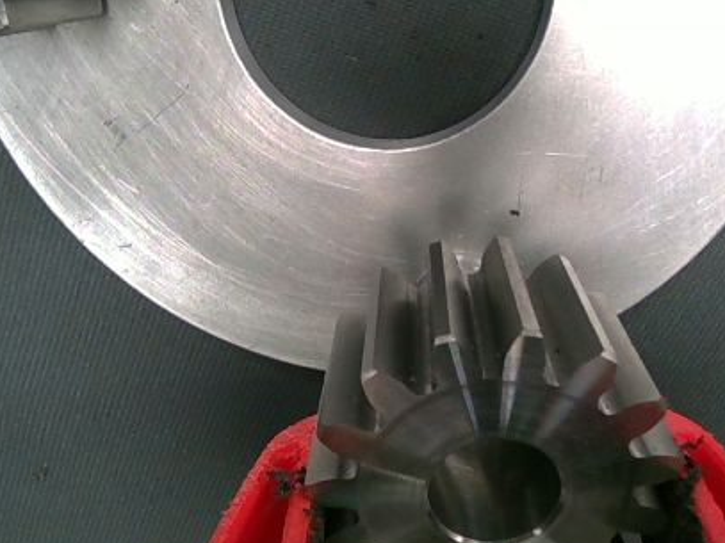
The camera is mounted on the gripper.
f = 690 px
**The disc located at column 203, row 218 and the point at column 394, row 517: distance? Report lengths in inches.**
Roughly 2.7 inches

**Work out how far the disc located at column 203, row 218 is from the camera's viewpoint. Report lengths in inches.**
Roughly 5.0 inches

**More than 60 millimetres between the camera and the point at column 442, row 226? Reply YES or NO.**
YES

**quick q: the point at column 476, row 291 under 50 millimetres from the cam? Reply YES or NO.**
NO

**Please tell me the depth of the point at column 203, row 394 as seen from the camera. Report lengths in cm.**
Roughly 14.9 centimetres

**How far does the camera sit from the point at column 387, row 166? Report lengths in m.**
Roughly 0.119 metres

